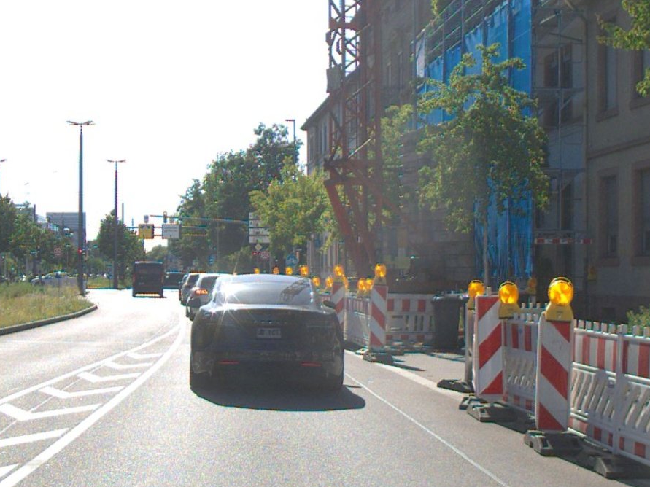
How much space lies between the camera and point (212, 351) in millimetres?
13991

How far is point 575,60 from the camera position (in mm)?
32805

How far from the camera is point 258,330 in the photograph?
1422cm

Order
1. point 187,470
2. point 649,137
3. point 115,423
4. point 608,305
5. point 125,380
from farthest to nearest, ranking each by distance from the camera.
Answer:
point 608,305, point 649,137, point 125,380, point 115,423, point 187,470

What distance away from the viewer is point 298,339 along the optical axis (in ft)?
47.0

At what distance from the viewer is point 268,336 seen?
46.5 ft

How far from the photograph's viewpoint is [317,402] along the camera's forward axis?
13896 millimetres

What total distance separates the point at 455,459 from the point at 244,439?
2.00m

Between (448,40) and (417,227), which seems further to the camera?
(448,40)

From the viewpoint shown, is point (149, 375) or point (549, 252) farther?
point (549, 252)

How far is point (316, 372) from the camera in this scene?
14238mm

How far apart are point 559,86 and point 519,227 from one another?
449 cm

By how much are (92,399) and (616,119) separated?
19.8m

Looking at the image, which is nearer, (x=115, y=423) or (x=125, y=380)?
(x=115, y=423)

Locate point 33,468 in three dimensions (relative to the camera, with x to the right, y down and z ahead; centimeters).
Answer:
(-225, 166, 893)

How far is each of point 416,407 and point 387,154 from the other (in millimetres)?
24359

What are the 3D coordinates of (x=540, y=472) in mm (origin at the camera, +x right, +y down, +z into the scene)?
(1684, 1716, 9375)

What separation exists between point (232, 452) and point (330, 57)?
2281cm

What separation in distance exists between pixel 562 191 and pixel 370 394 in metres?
20.4

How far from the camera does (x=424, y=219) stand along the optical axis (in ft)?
107

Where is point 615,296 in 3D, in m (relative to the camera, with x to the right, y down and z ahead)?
(7.20, 1.26, 30.01)

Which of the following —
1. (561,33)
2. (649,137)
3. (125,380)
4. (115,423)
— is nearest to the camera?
(115,423)

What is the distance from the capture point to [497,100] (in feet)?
93.3
